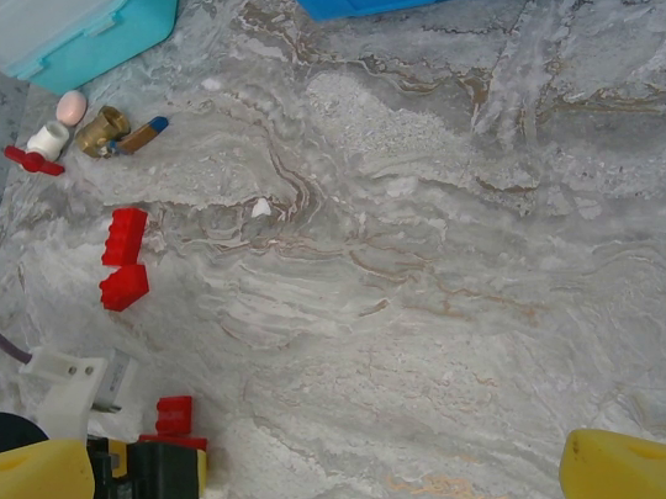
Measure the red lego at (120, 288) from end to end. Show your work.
Physical size ≈ 5.2 cm
Opposite edges: (102, 302), (144, 272)
Apparent size = √((144 - 102)² + (302 - 272)²) = 52 px
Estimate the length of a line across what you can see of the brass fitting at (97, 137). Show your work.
Physical size ≈ 6.3 cm
Opposite edges: (84, 152), (121, 113)
Apparent size = √((121 - 84)² + (152 - 113)²) = 54 px
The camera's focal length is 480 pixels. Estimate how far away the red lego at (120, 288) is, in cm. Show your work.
Distance = focal length × physical size / apparent size = 480 × 5.2 / 52 = 48.0 cm
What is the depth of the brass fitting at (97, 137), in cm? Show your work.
Distance = focal length × physical size / apparent size = 480 × 6.3 / 54 = 56.0 cm
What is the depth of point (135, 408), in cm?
45.3
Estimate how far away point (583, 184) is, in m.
0.287
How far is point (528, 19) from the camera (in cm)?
33.2
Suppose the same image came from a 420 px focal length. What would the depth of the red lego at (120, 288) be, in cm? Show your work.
Distance = focal length × physical size / apparent size = 420 × 5.2 / 52 = 42.0 cm
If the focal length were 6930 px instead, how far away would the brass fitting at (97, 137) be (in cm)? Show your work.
Distance = focal length × physical size / apparent size = 6930 × 6.3 / 54 = 808.5 cm
